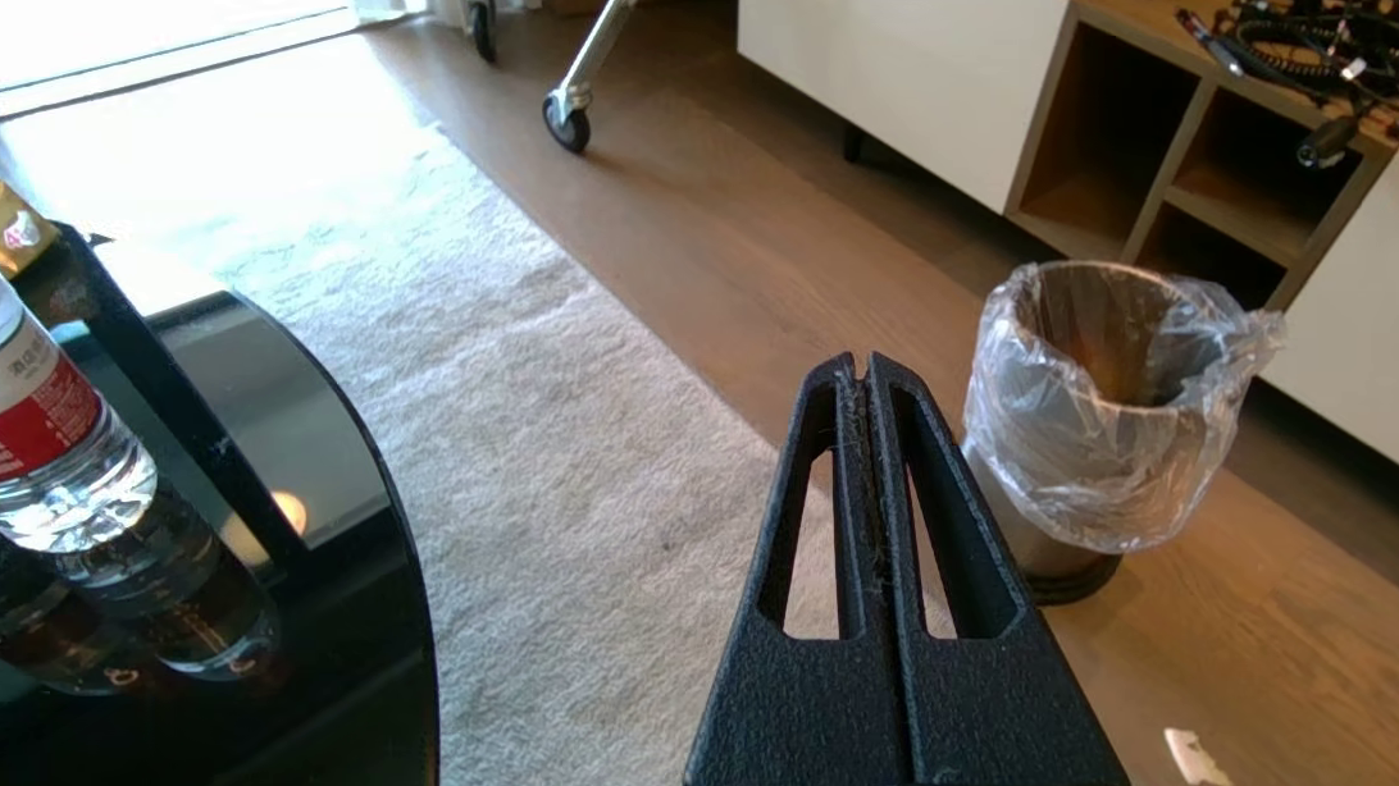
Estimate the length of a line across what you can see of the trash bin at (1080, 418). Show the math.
Physical span ~ 21.7 cm
Endpoints: (974, 365), (1209, 482)
Apparent span = sqrt((1209 - 974)**2 + (482 - 365)**2) = 263 px
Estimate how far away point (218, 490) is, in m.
0.421
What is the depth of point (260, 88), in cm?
150.6
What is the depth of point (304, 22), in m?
1.668
